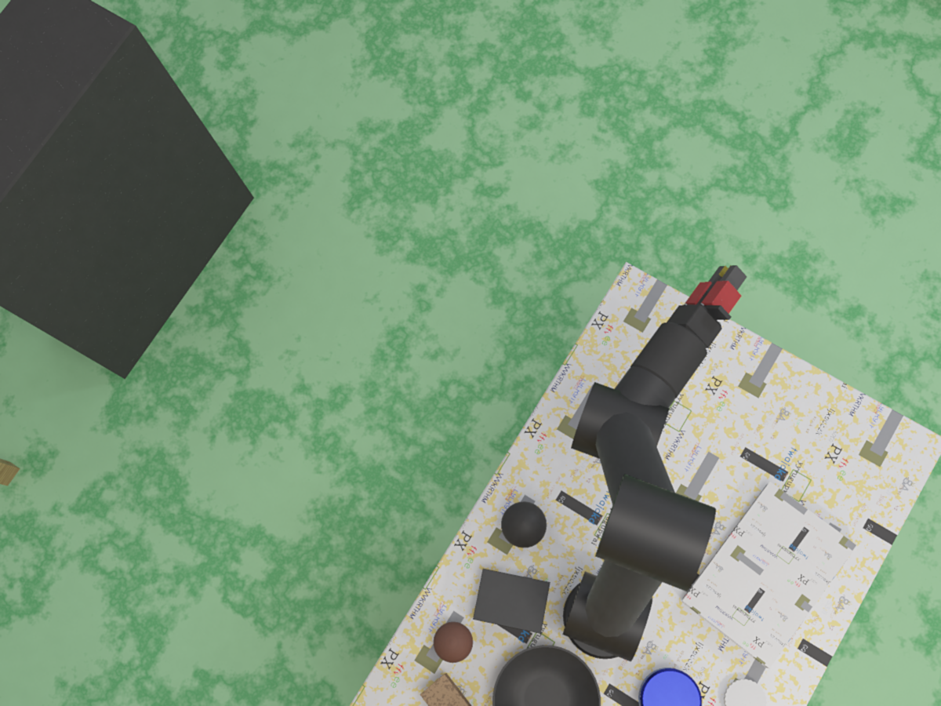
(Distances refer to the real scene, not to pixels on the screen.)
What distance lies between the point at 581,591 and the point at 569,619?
39mm

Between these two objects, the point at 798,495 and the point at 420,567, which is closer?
the point at 798,495

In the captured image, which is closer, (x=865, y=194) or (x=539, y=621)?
(x=539, y=621)

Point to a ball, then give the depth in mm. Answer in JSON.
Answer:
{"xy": [524, 524], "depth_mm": 1469}

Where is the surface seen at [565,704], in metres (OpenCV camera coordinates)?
(0.134, 0.496, 1.463)

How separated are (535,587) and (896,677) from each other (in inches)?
39.52

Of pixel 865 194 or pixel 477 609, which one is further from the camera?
pixel 865 194

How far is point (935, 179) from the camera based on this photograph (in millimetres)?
2327

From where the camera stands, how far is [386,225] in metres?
2.397

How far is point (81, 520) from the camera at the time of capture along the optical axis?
2272 millimetres

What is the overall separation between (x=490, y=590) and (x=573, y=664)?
6.10 inches

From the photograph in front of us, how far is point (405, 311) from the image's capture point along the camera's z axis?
2.339 metres

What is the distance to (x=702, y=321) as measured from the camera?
4.182 feet

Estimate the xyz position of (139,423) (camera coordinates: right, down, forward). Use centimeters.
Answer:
(-73.9, 15.9, 231.8)

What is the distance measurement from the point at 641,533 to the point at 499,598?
537 mm

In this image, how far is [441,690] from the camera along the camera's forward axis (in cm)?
144.6

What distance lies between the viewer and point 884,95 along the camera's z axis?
7.834 ft

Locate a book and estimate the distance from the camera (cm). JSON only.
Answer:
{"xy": [768, 574], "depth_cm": 147.0}

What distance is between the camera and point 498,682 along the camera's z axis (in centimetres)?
144.5
